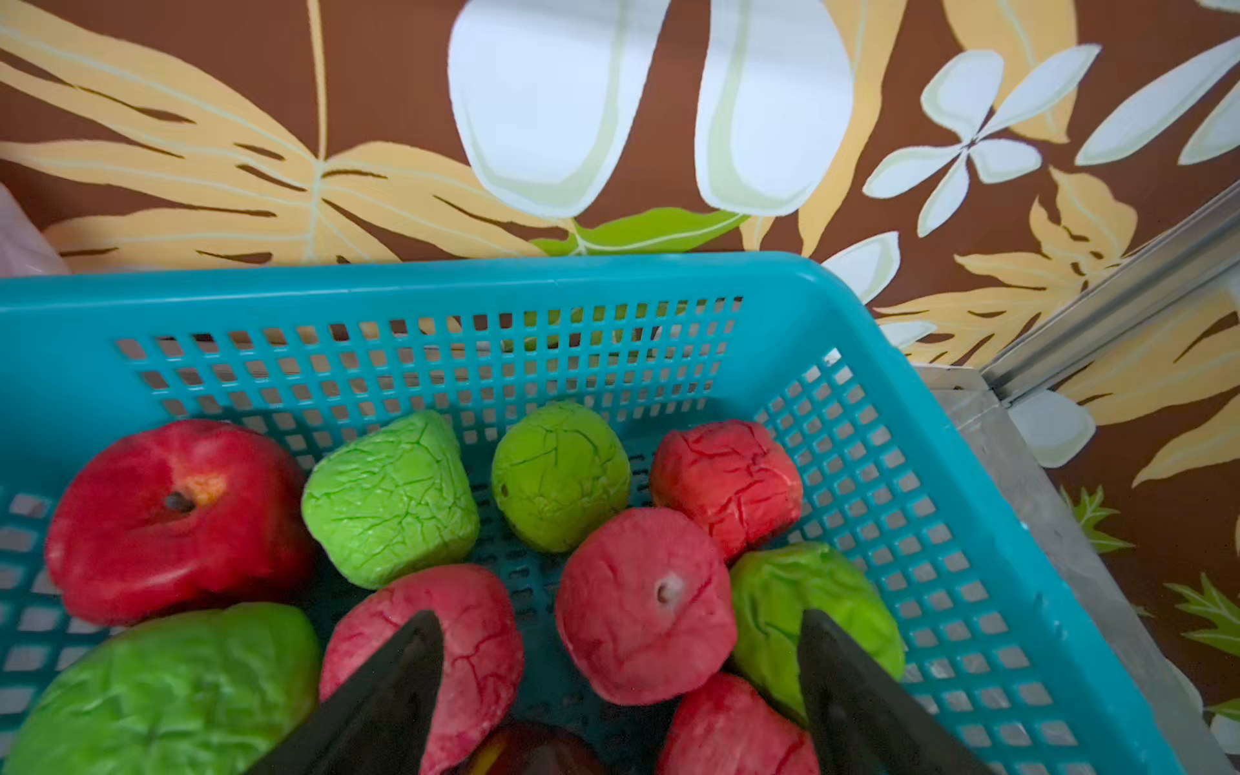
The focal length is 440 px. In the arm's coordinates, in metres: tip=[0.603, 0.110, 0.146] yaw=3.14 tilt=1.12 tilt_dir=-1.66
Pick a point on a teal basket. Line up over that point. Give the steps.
Teal basket: at (669, 340)
Going straight down, the gripper lands at: (581, 673)
Offset right in the image ≈ 0.036 m
Offset up in the image ≈ 0.138 m
Image right, in the arm's axes = (cos(yaw), sin(yaw)) = (cos(3.14), sin(3.14)) = (-1.000, 0.002)
Image up, in the arm's axes = (-sin(yaw), cos(yaw)) = (-0.002, -1.000)
Move = offset right × image right + offset up × image up = 0.036 × (-1.000, 0.002) + 0.138 × (-0.002, -1.000) = (-0.036, -0.138) m
Target = tip + move = (0.603, 0.110) + (-0.036, -0.138) = (0.567, -0.028) m
Length of the move = √((-0.036)² + (-0.138)²) = 0.143 m
Lined up before the move (within 0.02 m)? 0.143 ≥ 0.02, so no
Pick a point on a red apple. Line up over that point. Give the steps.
Red apple: at (178, 528)
Going straight down, the gripper lands at: (581, 673)
Offset right in the image ≈ -0.135 m
Offset up in the image ≈ 0.032 m
Image right, in the arm's axes = (cos(yaw), sin(yaw)) = (cos(3.14), sin(3.14)) = (-1.000, 0.002)
Image up, in the arm's axes = (-sin(yaw), cos(yaw)) = (-0.002, -1.000)
Move = offset right × image right + offset up × image up = -0.135 × (-1.000, 0.002) + 0.032 × (-0.002, -1.000) = (0.135, -0.032) m
Target = tip + move = (0.603, 0.110) + (0.135, -0.032) = (0.738, 0.078) m
Length of the move = √(0.135² + (-0.032)²) = 0.139 m
Lined up before the move (within 0.02 m)? 0.139 ≥ 0.02, so no
